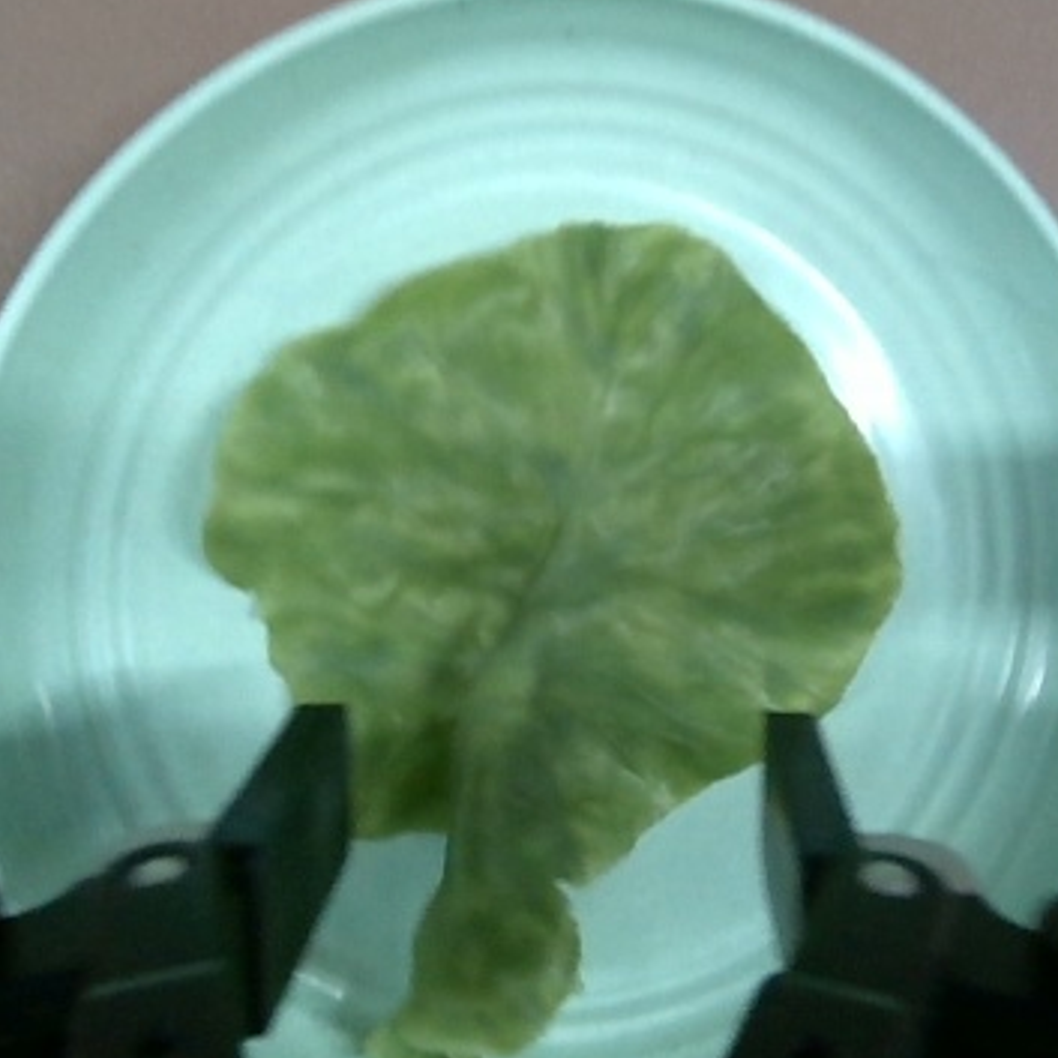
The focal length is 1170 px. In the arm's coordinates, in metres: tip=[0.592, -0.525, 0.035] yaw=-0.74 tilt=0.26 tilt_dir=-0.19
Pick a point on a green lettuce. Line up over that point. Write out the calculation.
Green lettuce: at (552, 514)
Spot straight below the gripper: (549, 791)
Error right in the image ≈ 0.004 m
Error up in the image ≈ 0.039 m
Image right, in the arm's axes = (cos(yaw), sin(yaw)) = (cos(-0.74), sin(-0.74)) = (0.738, -0.674)
Image up, in the arm's axes = (-sin(yaw), cos(yaw)) = (0.674, 0.738)
Move = error right * image right + error up * image up = 0.004 * (0.738, -0.674) + 0.039 * (0.674, 0.738) = (0.029, 0.026) m
Target = tip + move = (0.592, -0.525) + (0.029, 0.026) = (0.621, -0.499) m
Length of the move = sqrt(0.029^2 + 0.026^2) = 0.039 m
Lined up already (within 0.02 m)? 0.039 >= 0.02, so no
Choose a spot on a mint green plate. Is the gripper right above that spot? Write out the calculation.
Mint green plate: at (454, 115)
Spot straight below the gripper: (549, 791)
Error right in the image ≈ -0.011 m
Error up in the image ≈ 0.105 m
Image right, in the arm's axes = (cos(yaw), sin(yaw)) = (cos(-0.74), sin(-0.74)) = (0.738, -0.674)
Image up, in the arm's axes = (-sin(yaw), cos(yaw)) = (0.674, 0.738)
Move = error right * image right + error up * image up = -0.011 * (0.738, -0.674) + 0.105 * (0.674, 0.738) = (0.063, 0.085) m
Target = tip + move = (0.592, -0.525) + (0.063, 0.085) = (0.655, -0.440) m
Length of the move = sqrt(0.063^2 + 0.085^2) = 0.106 m
Lined up (within 0.02 m)? 0.106 >= 0.02, so no
